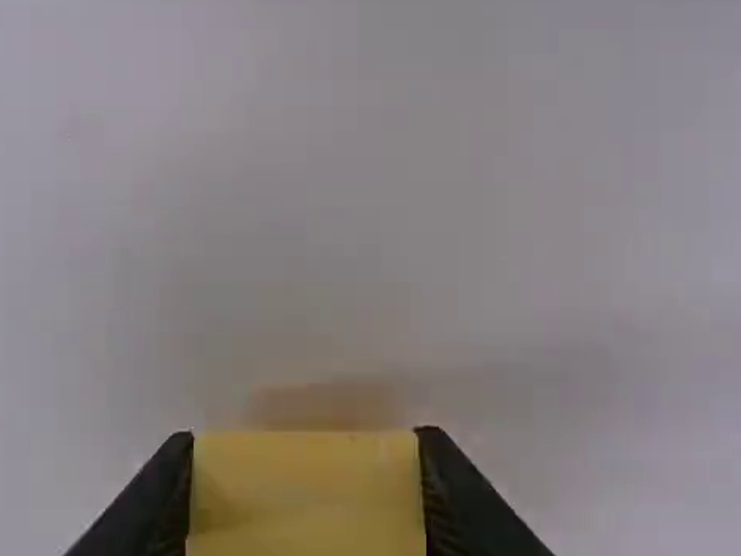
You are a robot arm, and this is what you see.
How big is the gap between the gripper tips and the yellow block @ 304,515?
1.3 centimeters
